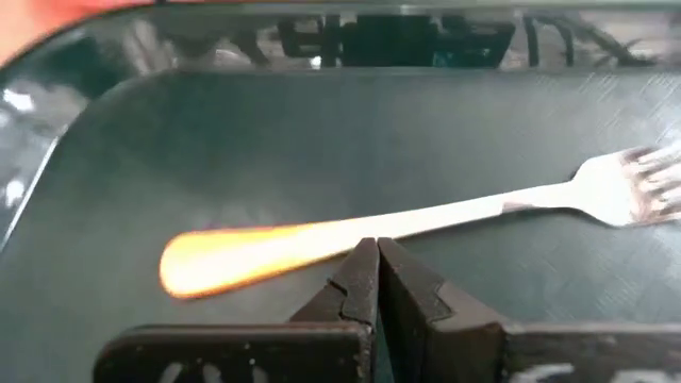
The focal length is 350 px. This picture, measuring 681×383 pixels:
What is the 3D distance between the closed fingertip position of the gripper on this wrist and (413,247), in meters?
0.011

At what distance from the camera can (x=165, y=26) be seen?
14.0 centimetres

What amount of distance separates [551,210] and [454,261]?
0.038 metres

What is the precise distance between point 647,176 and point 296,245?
123 mm

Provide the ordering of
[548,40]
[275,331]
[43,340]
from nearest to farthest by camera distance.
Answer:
[275,331]
[43,340]
[548,40]

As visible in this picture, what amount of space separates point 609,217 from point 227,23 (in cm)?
15.7

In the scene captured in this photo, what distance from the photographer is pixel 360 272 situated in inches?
3.09

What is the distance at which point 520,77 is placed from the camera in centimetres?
13.6

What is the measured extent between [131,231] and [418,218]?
0.098m

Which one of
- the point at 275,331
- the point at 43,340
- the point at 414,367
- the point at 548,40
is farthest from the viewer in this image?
the point at 548,40

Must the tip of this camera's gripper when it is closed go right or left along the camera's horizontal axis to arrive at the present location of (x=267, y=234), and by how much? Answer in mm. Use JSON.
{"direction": "left", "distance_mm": 37}

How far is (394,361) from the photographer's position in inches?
3.24

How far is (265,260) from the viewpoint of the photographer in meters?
0.109

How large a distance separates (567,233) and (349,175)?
74mm

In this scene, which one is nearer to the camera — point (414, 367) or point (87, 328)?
point (414, 367)

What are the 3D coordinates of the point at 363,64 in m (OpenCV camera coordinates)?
(0.007, -0.052, 0.142)

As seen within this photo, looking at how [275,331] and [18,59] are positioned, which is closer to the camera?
[275,331]

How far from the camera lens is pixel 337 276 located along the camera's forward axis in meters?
0.077

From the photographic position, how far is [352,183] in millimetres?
122

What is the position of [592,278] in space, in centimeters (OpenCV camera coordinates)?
(7.6, 2.7, 10.6)

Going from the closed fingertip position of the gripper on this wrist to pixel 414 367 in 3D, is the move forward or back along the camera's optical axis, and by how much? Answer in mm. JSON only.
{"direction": "back", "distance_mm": 41}

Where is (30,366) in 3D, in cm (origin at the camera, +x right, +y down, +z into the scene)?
(-9.6, 5.3, 10.3)

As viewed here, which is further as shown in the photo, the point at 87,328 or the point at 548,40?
the point at 548,40

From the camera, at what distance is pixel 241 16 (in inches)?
5.35

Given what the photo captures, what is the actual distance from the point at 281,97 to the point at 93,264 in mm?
89

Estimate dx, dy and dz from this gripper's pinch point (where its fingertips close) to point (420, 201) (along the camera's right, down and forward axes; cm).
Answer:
(1.5, -1.5, 1.0)

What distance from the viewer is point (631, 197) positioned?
11.6cm
